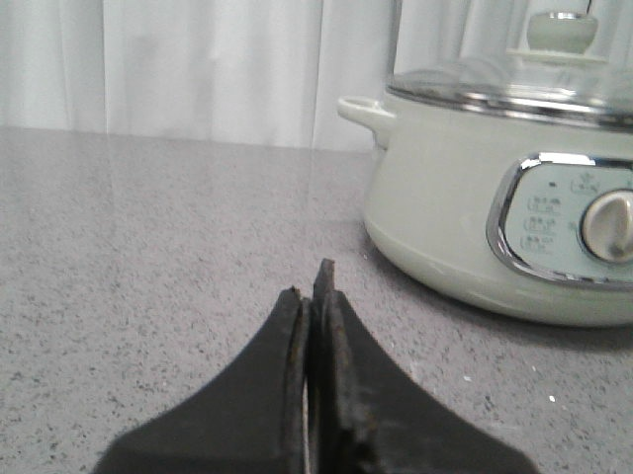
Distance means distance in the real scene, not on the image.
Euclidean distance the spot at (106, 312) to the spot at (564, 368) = 26.7 centimetres.
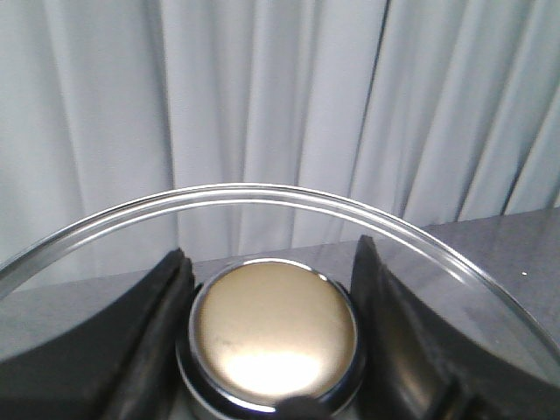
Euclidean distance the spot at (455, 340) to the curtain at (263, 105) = 53.2 centimetres.
